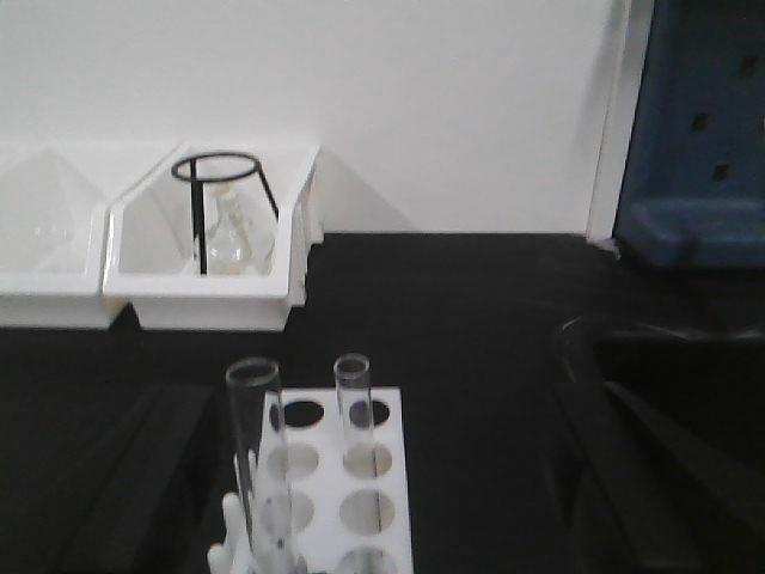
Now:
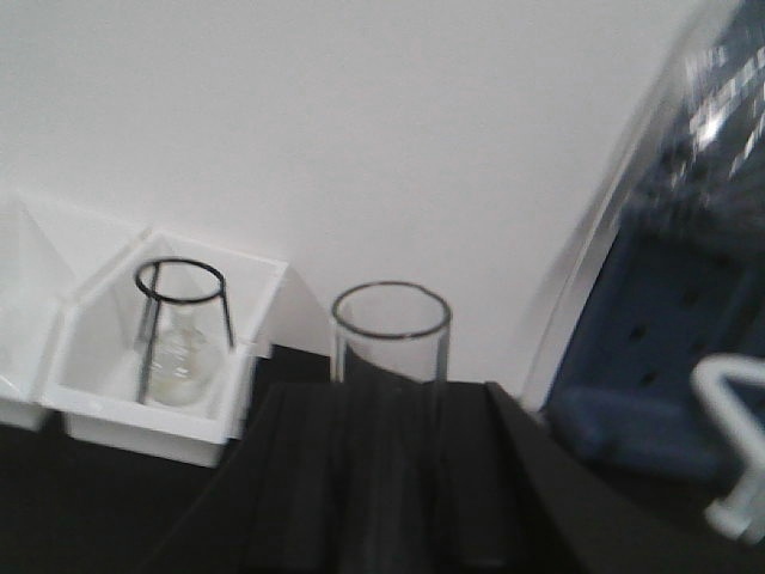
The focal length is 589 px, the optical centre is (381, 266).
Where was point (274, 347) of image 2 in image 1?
[324, 233]
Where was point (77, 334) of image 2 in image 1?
[126, 227]
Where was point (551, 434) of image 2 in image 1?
[623, 258]
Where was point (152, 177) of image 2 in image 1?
[166, 84]
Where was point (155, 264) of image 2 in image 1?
[190, 161]
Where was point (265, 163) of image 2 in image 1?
[270, 38]
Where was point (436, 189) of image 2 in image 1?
[450, 20]
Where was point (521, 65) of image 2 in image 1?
out of view
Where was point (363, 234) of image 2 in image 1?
[386, 92]
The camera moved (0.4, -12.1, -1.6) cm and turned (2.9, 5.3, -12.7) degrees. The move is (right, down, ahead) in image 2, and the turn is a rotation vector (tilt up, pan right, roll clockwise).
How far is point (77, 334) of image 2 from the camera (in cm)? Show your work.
In image 1: (126, 227)
Lens distortion: small
With the camera's turn undone = (126, 227) rotated by (-2.9, -5.3, 12.7) degrees = (73, 192)
Disparity in y = 192 - 334 = -142 px
Pixels from centre = 192 - 266 = -74 px
Depth = (focal length * move down - pixels from centre * move ahead) / disparity = (589 * (-12.1) - (-74) * (-1.6)) / (-142) = (-7126.9 - 118.4) / (-142) = -7245.3 / (-142) = 51.0 cm
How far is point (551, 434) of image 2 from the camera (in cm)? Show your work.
In image 1: (623, 258)
Lens distortion: small
With the camera's turn undone = (623, 258) rotated by (-2.9, -5.3, 12.7) degrees = (555, 333)
Disparity in y = 333 - 434 = -101 px
Pixels from centre = 333 - 266 = 67 px
Depth = (focal length * move down - pixels from centre * move ahead) / disparity = (589 * (-12.1) - 67 * (-1.6)) / (-101) = (-7126.9 - (-107.2)) / (-101) = -7019.7 / (-101) = 69.5 cm
